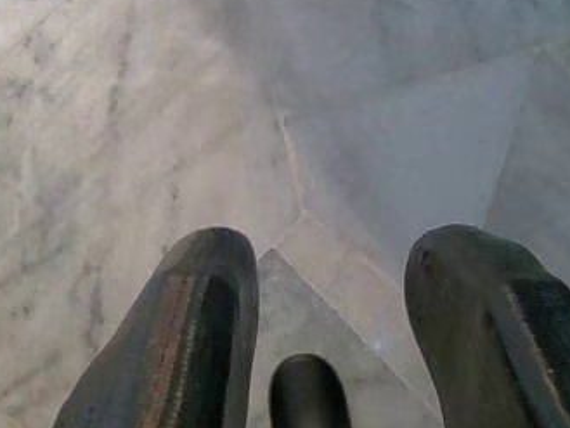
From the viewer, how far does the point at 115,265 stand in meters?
0.661

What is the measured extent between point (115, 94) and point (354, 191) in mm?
245

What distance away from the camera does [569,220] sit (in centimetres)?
65.7

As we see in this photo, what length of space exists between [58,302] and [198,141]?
0.656 feet

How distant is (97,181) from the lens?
0.667 metres

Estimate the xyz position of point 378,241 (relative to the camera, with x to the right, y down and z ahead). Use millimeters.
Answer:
(87, 26, 656)

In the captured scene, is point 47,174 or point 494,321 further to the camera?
point 47,174

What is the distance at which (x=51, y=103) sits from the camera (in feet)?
2.205

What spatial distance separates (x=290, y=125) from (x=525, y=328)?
1.977 feet

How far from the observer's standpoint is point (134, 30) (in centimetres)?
67.5

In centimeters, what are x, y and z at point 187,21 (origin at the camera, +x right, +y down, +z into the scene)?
(-9.3, -18.4, 67.4)

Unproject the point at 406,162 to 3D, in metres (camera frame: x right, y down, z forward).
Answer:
(0.114, -0.048, 0.661)

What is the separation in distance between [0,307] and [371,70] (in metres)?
0.415

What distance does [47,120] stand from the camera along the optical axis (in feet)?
2.202

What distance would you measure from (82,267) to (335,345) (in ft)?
0.810

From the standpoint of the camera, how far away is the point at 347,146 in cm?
66.3

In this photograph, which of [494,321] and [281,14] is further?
[281,14]

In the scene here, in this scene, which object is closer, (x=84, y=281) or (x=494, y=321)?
(x=494, y=321)

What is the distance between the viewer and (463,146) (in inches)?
26.04

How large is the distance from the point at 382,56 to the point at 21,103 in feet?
1.137

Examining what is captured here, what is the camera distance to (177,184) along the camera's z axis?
0.665 m
